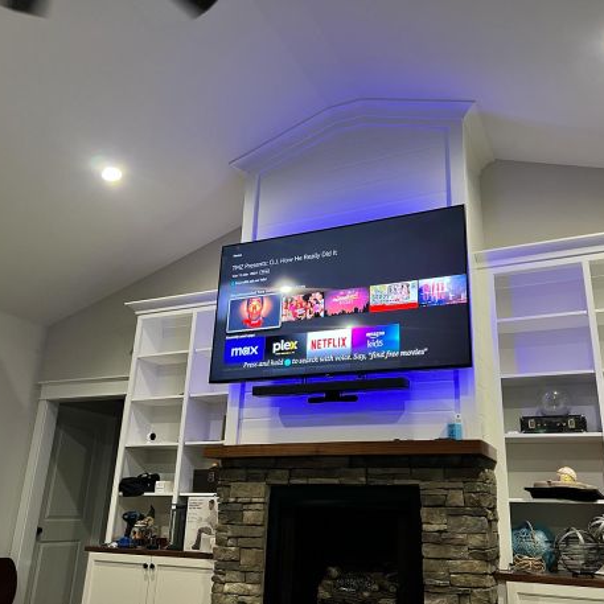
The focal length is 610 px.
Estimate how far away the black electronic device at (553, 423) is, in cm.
348.2
